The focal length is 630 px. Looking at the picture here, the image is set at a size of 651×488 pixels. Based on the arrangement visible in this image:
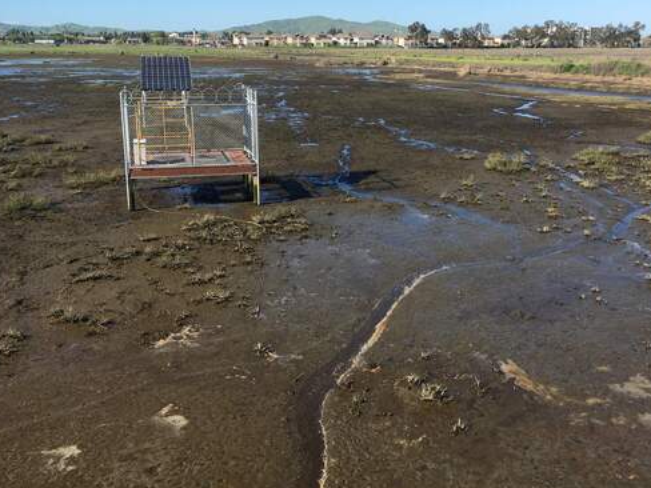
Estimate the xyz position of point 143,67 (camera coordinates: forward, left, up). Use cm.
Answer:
(1702, 487, 474)

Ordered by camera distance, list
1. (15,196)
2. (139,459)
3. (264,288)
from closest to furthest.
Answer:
(139,459) < (264,288) < (15,196)

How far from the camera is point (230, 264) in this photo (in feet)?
39.2

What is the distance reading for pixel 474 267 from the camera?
1215 centimetres

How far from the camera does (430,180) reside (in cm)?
1964

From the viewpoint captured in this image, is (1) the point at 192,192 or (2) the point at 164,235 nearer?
(2) the point at 164,235

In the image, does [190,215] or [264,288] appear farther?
[190,215]

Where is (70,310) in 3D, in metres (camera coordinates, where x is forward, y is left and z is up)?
(9.68, 3.82, -0.98)

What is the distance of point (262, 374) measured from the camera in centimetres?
821

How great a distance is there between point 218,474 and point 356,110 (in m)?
33.8

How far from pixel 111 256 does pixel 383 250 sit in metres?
5.33

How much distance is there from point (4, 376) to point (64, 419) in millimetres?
1393

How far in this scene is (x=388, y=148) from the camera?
25.4 m

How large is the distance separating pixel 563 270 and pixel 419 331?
4214 mm

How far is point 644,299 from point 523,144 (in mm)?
17447

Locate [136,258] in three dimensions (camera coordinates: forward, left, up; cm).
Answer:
(1223, 359, -26)

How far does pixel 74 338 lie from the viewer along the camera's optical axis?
357 inches

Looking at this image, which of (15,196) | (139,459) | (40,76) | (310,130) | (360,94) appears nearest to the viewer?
(139,459)

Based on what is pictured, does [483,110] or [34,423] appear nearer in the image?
[34,423]

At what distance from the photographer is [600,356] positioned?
28.7ft

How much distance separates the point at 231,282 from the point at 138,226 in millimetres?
4161

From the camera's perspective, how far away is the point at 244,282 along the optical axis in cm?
1115

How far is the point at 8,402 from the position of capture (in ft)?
24.5
